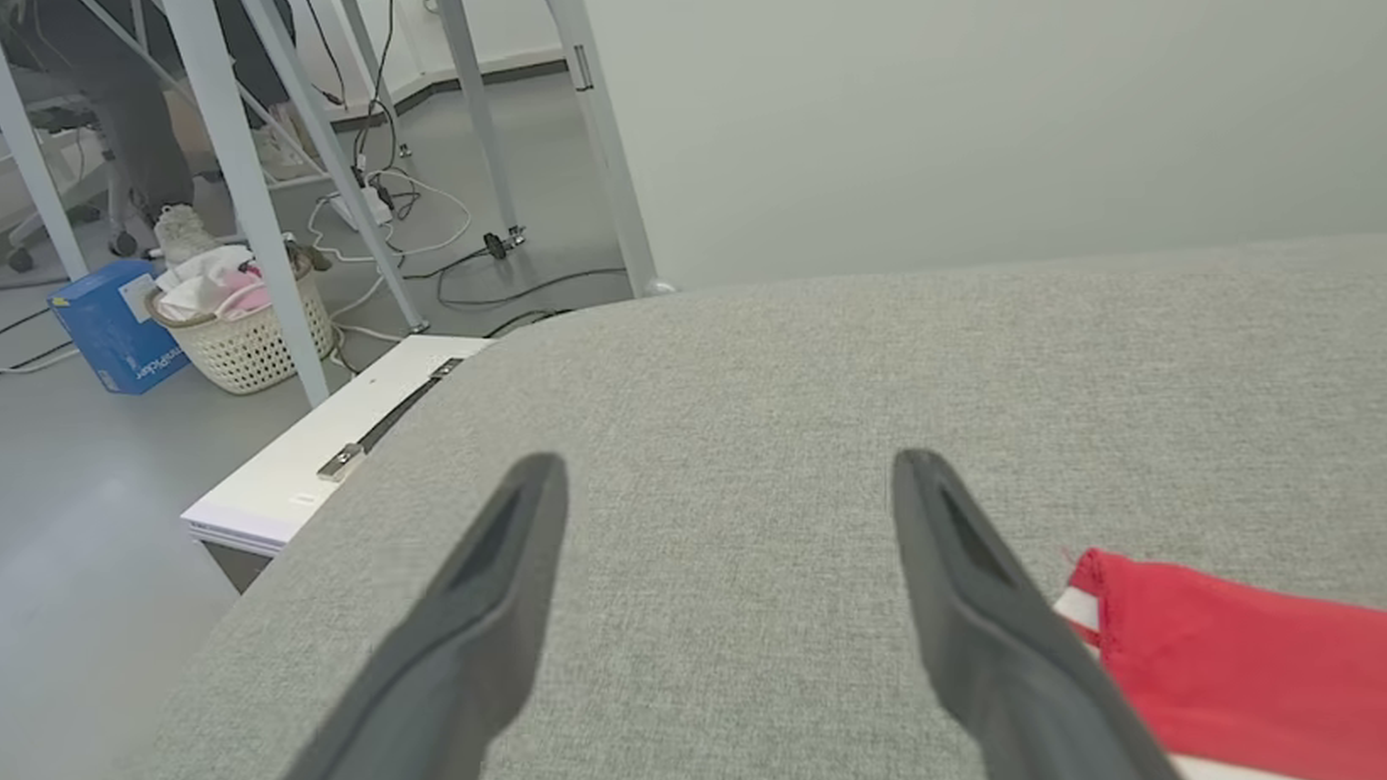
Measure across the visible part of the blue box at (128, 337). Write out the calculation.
Physical size ~ 22.6 cm
Opposite edges: (93, 271), (154, 384)
Size in pixels = sqrt((154 - 93)**2 + (384 - 271)**2) = 128 px
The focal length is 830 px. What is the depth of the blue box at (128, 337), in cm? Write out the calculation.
Distance from the camera = focal length * physical size / size in pixels = 830 * 22.6 / 128 = 146.5 cm
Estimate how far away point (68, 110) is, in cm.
214.7
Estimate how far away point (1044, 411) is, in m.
0.308
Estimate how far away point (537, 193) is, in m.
1.922
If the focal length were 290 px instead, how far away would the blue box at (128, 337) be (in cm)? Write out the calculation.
Distance from the camera = focal length * physical size / size in pixels = 290 * 22.6 / 128 = 51.2 cm
